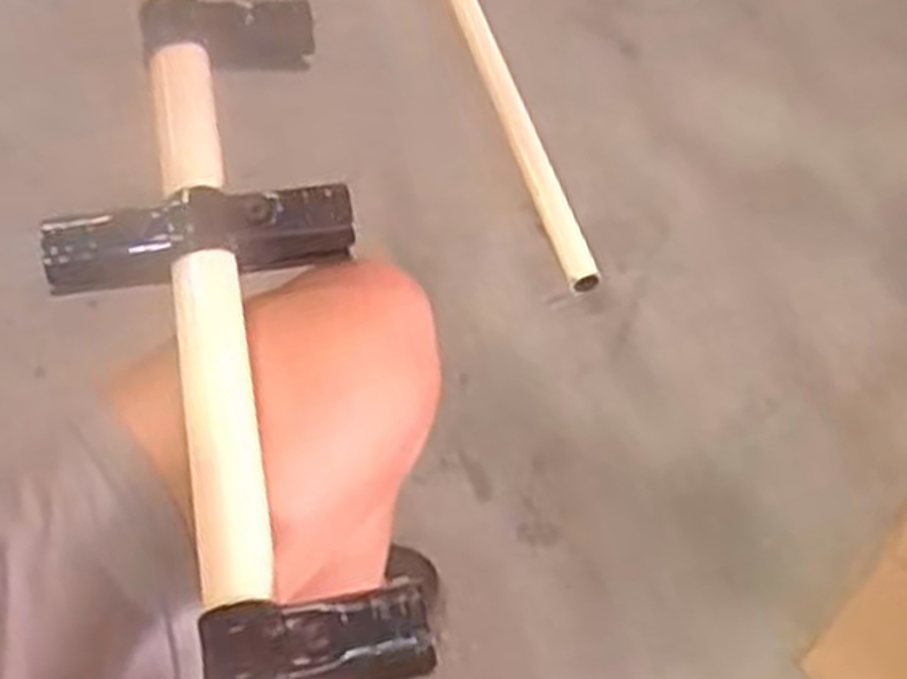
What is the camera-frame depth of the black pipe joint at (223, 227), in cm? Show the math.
Edges: (41, 253), (354, 215)
Real size across the view ≈ 13.7 cm
Size in pixels = sqrt((354 - 41)^2 + (253 - 215)^2) = 315 px
Focal length ≈ 1150 px
Depth = focal length * real size / size in pixels = 1150 * 13.7 / 315 = 50.0 cm
